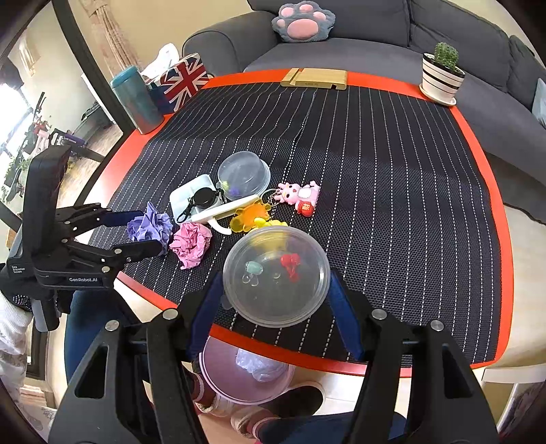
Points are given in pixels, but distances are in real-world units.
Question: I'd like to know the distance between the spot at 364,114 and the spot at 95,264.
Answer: Approximately 15.0 inches.

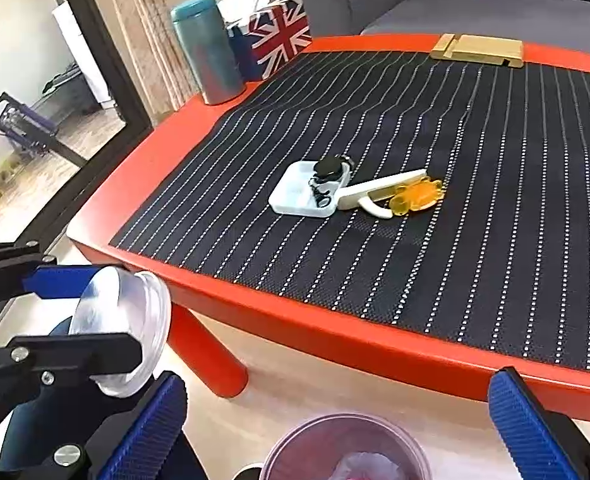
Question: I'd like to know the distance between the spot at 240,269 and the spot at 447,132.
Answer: Approximately 8.8 inches.

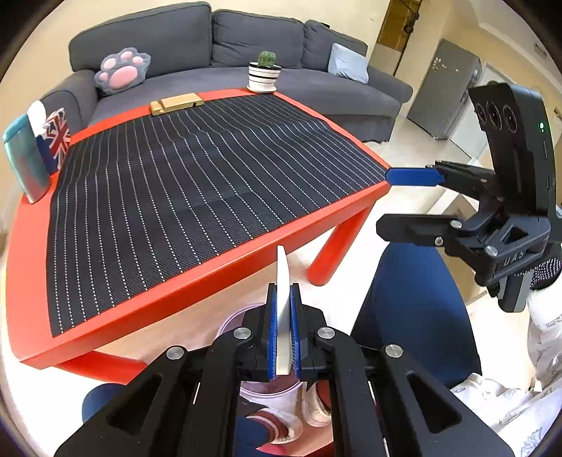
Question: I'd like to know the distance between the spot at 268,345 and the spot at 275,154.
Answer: Approximately 12.2 inches.

